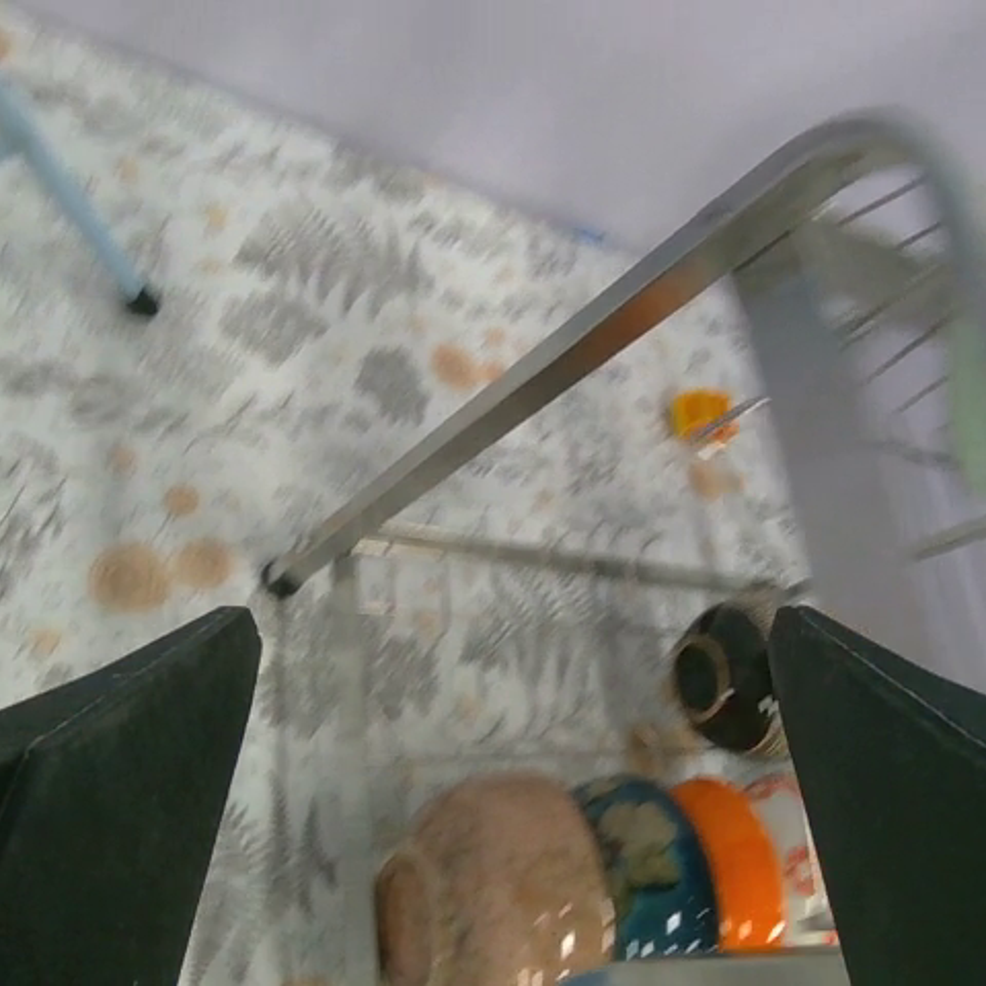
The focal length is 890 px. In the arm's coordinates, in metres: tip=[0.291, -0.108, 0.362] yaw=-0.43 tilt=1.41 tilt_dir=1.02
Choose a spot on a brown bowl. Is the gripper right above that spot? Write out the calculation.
Brown bowl: at (491, 898)
Spot straight below the gripper: (67, 842)
Error right in the picture: about 0.137 m
Error up in the picture: about -0.024 m
Picture right, in the arm's axes = (cos(yaw), sin(yaw)) = (cos(-0.43), sin(-0.43)) = (0.909, -0.417)
Picture up, in the arm's axes = (-sin(yaw), cos(yaw)) = (0.417, 0.909)
Move = error right * picture right + error up * picture up = 0.137 * (0.909, -0.417) + (-0.024) * (0.417, 0.909) = (0.115, -0.079) m
Target = tip + move = (0.291, -0.108) + (0.115, -0.079) = (0.406, -0.187) m
Distance to move = sqrt(0.115^2 + (-0.079)^2) = 0.140 m
Lined up (within 0.02 m)? 0.140 >= 0.02, so no
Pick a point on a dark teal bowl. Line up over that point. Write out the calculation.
Dark teal bowl: at (656, 863)
Spot straight below the gripper: (67, 842)
Error right in the picture: about 0.228 m
Error up in the picture: about -0.005 m
Picture right, in the arm's axes = (cos(yaw), sin(yaw)) = (cos(-0.43), sin(-0.43)) = (0.909, -0.417)
Picture up, in the arm's axes = (-sin(yaw), cos(yaw)) = (0.417, 0.909)
Move = error right * picture right + error up * picture up = 0.228 * (0.909, -0.417) + (-0.005) * (0.417, 0.909) = (0.205, -0.100) m
Target = tip + move = (0.291, -0.108) + (0.205, -0.100) = (0.496, -0.208) m
Distance to move = sqrt(0.205^2 + (-0.100)^2) = 0.228 m
Lined up before moving (within 0.02 m)? 0.228 >= 0.02, so no
